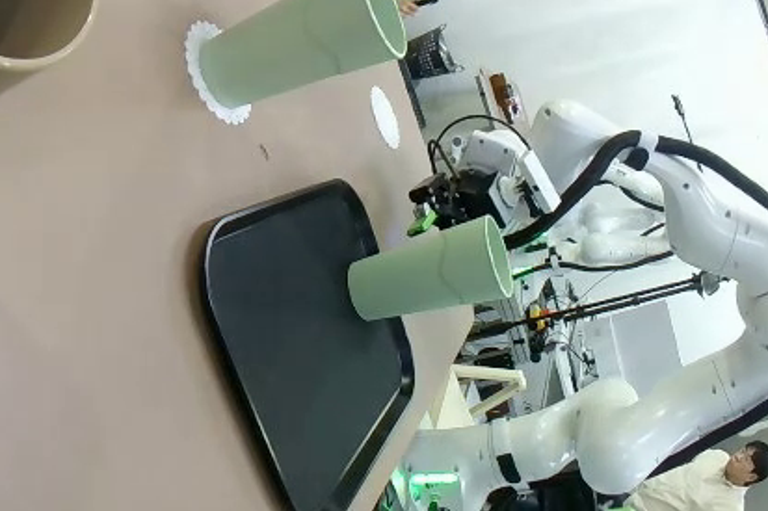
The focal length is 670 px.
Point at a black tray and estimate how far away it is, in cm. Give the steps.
Pixel: (320, 376)
Endpoints: (266, 202), (360, 483)
Span in the image = sqrt((360 - 266)**2 + (483 - 202)**2) = 296 px
Actual span ~ 26.3 cm
Depth = focal length * actual span / span in the image = 670 * 26.3 / 296 = 59.5 cm
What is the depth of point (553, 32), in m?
2.870
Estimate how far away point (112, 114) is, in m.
0.403
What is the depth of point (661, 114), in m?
2.986
